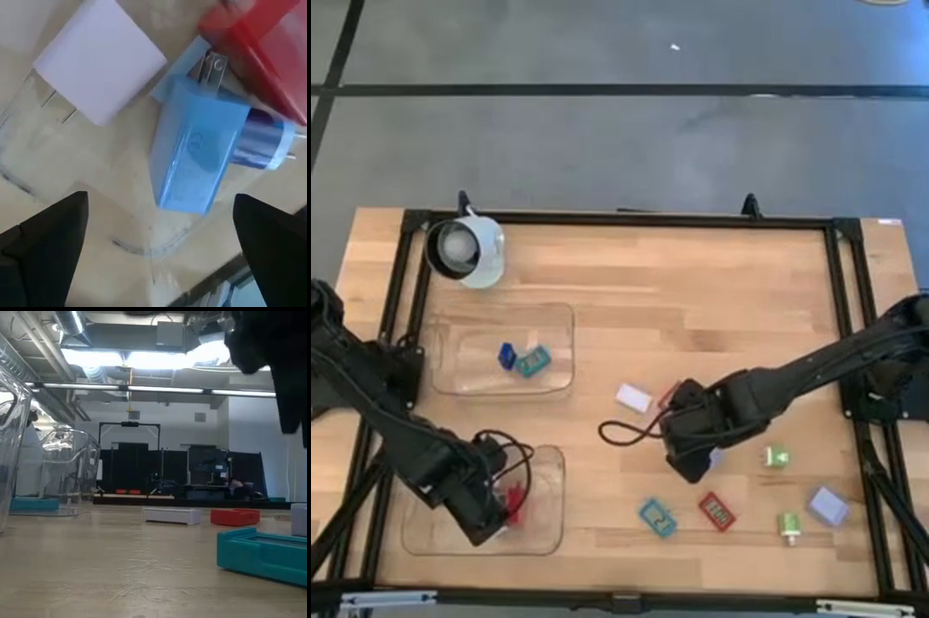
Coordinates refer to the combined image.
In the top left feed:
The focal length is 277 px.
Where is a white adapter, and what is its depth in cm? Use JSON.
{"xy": [99, 60], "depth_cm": 11.4}
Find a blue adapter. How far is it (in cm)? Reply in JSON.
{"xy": [191, 154], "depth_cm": 11.6}
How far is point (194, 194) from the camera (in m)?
0.13
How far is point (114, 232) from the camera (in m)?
0.20
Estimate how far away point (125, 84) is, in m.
0.12
